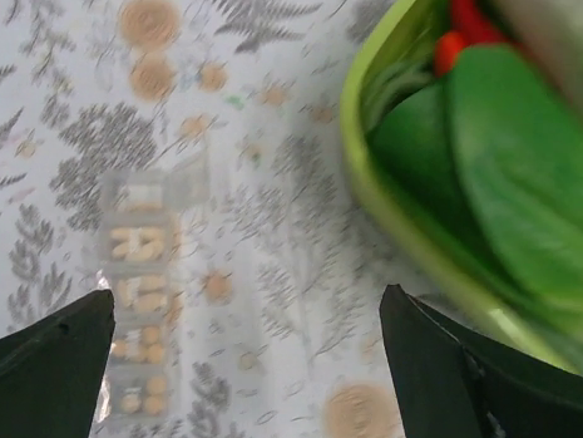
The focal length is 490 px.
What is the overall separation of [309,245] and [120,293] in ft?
0.392

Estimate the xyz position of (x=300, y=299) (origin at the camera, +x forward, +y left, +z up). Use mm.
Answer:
(307, -5, -50)

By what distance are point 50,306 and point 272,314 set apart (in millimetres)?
133

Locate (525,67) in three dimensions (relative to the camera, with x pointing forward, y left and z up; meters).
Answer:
(0.238, -0.108, 0.070)

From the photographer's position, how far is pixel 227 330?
294mm

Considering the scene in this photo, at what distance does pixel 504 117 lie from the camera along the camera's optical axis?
0.213 metres

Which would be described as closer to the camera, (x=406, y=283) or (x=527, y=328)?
(x=527, y=328)

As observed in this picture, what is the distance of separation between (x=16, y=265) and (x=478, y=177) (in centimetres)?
25.4

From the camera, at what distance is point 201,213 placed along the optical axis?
30.7 cm

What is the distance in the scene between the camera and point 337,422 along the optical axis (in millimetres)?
295

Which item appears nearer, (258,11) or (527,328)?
(527,328)

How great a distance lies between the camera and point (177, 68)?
324mm

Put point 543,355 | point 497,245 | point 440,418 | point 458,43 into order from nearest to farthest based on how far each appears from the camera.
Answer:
point 440,418
point 497,245
point 543,355
point 458,43

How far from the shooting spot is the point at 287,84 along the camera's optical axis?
1.104ft

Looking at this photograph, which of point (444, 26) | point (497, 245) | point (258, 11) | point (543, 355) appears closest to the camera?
point (497, 245)

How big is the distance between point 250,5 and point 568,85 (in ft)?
0.671

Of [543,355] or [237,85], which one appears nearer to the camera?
[543,355]

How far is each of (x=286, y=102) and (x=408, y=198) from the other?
0.129m

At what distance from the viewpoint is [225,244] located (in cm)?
30.5

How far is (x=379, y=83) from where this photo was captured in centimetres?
29.0

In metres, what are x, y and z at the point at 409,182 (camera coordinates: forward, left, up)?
(0.241, -0.056, 0.017)

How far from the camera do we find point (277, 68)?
13.29 inches

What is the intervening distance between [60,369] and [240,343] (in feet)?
0.643
